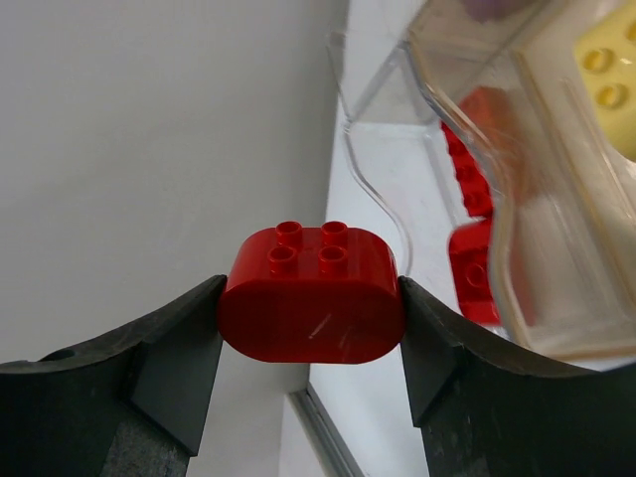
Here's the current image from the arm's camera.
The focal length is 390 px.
Is the surface at (588, 74) more in the foreground than the surface at (418, 257)? Answer: yep
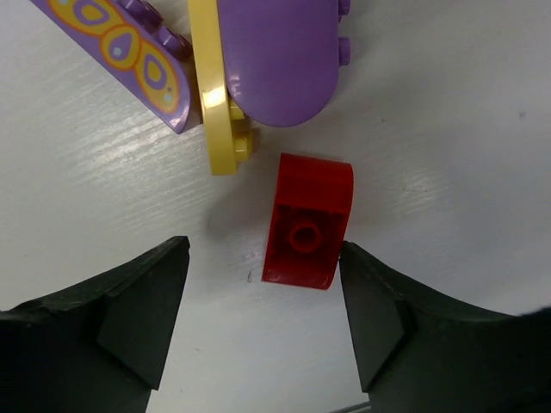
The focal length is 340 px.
Is the surface at (272, 325) more in the foreground than the surface at (311, 239)? Answer: nope
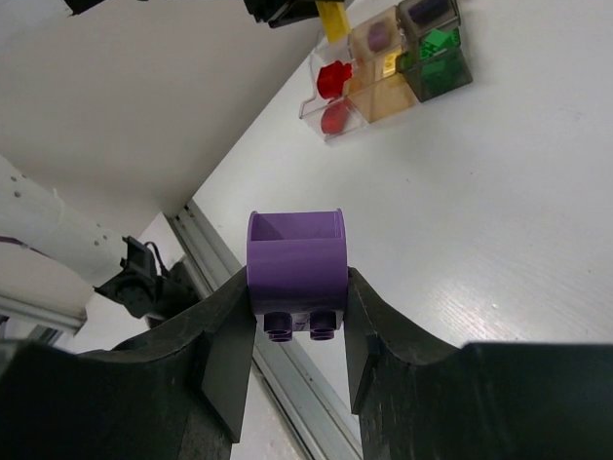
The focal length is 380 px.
Is the surface at (270, 170) more in the foreground than the surface at (449, 271)? Answer: nope
